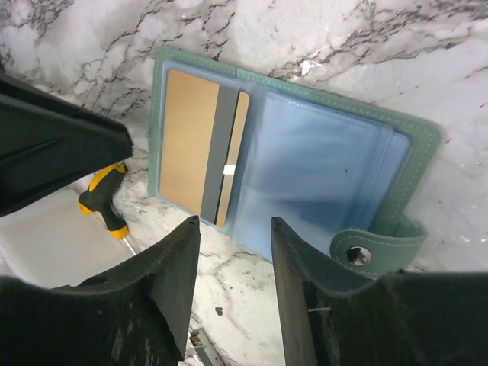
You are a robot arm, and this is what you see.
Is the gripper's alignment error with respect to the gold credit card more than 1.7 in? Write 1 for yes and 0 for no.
0

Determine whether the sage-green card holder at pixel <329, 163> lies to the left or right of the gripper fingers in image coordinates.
right

